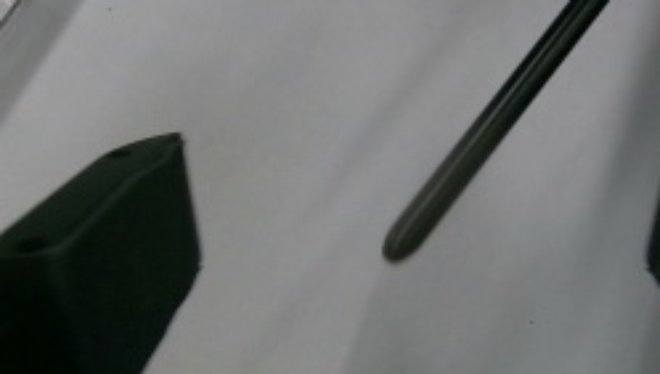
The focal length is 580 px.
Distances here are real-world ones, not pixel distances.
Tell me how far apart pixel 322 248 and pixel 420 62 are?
7.0 cm

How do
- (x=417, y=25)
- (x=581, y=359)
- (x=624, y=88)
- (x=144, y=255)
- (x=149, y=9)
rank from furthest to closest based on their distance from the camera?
1. (x=149, y=9)
2. (x=417, y=25)
3. (x=624, y=88)
4. (x=581, y=359)
5. (x=144, y=255)

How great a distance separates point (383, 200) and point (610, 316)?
73mm

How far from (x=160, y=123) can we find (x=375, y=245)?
0.281 ft

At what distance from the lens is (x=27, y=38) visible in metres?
0.227

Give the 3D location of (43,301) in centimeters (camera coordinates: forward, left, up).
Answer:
(7.0, 3.3, -1.3)

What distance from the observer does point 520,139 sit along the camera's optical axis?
0.173 m

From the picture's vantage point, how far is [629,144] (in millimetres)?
166

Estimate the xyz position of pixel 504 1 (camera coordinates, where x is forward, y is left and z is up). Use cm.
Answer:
(19.4, -6.0, 6.3)

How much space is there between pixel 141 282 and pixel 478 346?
99 millimetres

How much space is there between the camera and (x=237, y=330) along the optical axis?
0.167 meters

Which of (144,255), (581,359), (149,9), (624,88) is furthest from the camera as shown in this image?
(149,9)

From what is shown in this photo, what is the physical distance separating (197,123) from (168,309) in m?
0.115

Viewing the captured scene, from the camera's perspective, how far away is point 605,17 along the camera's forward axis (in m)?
0.184

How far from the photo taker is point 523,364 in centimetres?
14.7

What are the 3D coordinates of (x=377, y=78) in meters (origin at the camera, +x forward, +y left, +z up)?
(0.192, -0.016, 0.036)

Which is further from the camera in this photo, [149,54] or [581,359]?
[149,54]

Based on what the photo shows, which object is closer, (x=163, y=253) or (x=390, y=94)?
(x=163, y=253)

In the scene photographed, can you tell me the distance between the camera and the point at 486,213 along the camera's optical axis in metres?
0.166

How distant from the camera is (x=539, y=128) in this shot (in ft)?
0.568

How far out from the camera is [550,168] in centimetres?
16.7

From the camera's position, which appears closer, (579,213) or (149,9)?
(579,213)

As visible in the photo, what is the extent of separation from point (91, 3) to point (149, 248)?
172 mm
